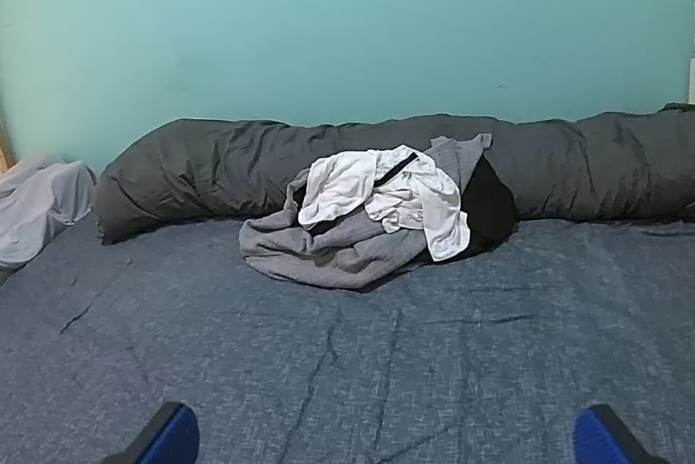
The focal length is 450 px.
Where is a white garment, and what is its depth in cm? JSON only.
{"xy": [422, 196], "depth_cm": 80.8}
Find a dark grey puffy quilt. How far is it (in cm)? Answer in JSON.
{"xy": [679, 159], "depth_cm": 75.4}
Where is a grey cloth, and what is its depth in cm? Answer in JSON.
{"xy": [356, 253], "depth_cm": 76.4}
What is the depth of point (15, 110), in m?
1.268
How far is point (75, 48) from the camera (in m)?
1.118
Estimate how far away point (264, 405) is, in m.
0.537
